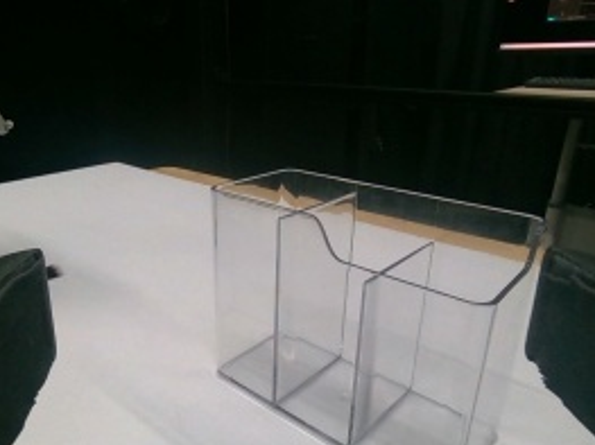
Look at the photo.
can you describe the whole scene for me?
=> a clear plastic container with dividers stands on a white surface, with dark gripper fingers at the left and right edges. the background is mostly black, with a glowing pinkish strip at the upper right.
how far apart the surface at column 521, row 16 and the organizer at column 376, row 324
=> 164.3 centimetres.
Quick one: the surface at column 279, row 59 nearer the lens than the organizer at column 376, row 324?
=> Nope.
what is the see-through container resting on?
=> it's resting on a white surface.
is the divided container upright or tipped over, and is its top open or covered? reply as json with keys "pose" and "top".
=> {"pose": "upright", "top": "open"}
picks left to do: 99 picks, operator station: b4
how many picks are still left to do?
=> 99 picks
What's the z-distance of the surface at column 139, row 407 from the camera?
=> 22.8 centimetres.
